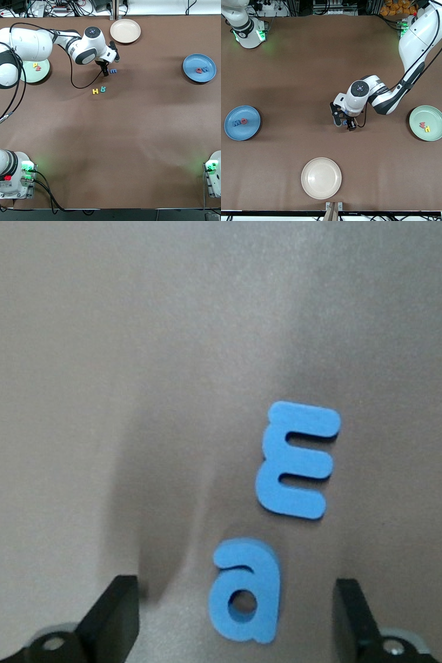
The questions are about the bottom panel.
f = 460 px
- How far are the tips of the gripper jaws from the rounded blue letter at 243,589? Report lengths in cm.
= 1.2
